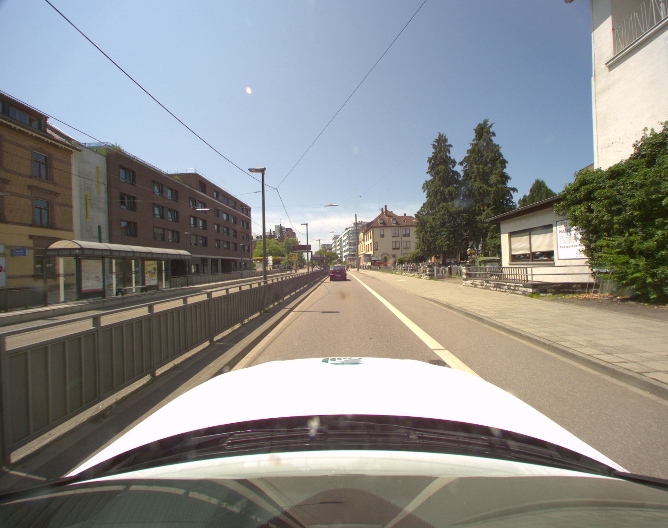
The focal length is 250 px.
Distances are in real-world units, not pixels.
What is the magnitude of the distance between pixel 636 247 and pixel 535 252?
180 inches

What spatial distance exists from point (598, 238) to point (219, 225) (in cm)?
5117

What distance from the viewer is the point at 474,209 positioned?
2727 cm

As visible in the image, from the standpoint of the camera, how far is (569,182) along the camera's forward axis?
8516 mm

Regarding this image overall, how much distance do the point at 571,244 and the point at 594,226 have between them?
4.92 ft

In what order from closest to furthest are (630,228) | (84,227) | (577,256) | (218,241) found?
(630,228) → (577,256) → (84,227) → (218,241)

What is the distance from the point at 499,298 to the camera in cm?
879

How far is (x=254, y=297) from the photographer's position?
701cm

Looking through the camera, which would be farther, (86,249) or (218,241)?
(218,241)

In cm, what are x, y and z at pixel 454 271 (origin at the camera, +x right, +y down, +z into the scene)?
(1011, 74, 2175)

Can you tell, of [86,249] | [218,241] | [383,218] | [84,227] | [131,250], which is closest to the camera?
[86,249]

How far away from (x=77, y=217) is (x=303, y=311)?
2703cm

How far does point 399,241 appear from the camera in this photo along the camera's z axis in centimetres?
6746

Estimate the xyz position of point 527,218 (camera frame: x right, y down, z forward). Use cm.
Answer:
(859, -196, 1137)

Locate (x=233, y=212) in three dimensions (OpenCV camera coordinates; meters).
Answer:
(-22.97, -10.70, 54.41)

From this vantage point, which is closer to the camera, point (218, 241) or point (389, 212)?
point (218, 241)

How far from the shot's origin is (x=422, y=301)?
32.0 feet

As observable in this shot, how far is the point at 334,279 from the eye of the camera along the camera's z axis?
25.7m

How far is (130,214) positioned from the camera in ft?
90.8

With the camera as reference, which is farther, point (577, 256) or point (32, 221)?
point (32, 221)

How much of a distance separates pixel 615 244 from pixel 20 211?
33.4m

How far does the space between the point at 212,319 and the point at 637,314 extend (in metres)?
9.27

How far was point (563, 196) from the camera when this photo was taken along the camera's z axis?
8902 mm
